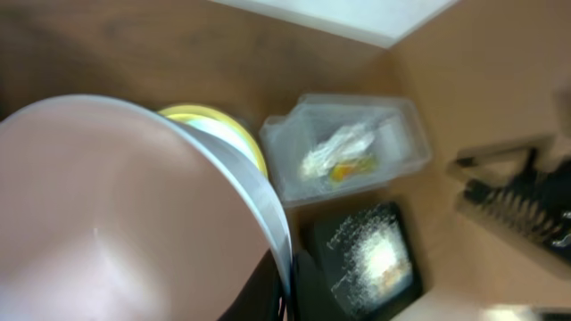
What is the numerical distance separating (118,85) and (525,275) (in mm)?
976

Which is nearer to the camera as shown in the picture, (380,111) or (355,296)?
(355,296)

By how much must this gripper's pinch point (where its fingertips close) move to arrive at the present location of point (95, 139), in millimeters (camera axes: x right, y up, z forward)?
(-71, 42, 12)

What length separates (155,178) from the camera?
0.122 m

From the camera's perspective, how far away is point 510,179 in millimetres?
199

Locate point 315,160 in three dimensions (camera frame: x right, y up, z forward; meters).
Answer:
(0.047, 0.002, 0.500)

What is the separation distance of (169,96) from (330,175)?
291mm

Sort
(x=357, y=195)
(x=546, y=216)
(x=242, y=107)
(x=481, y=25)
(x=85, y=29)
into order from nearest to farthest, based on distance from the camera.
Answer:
(x=546, y=216) → (x=85, y=29) → (x=242, y=107) → (x=357, y=195) → (x=481, y=25)

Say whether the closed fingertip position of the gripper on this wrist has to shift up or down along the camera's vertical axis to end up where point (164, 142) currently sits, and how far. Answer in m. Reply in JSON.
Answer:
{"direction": "up", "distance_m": 0.041}

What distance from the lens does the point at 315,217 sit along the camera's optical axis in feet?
1.591

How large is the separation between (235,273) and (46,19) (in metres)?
0.392

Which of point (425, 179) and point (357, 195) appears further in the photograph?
point (425, 179)

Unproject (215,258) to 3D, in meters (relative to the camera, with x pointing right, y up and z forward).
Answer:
(-0.031, -0.042, 0.125)

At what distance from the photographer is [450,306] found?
0.658 meters

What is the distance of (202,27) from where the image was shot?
18.44 inches

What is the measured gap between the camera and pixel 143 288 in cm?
12.8

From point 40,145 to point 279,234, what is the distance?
0.290 feet

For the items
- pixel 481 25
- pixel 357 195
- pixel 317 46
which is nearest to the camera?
pixel 357 195

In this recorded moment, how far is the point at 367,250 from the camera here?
53.8cm

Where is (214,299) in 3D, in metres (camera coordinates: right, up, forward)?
(-0.032, -0.060, 0.125)

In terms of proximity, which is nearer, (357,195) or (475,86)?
(357,195)

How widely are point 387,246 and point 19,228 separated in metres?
0.580

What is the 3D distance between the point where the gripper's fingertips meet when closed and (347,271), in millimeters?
435

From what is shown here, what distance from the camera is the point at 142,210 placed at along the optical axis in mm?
128

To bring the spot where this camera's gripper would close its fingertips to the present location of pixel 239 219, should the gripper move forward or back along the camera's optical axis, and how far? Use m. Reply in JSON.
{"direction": "forward", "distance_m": 0.023}

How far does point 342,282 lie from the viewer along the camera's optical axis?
1.558 feet

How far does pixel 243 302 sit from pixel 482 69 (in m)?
0.894
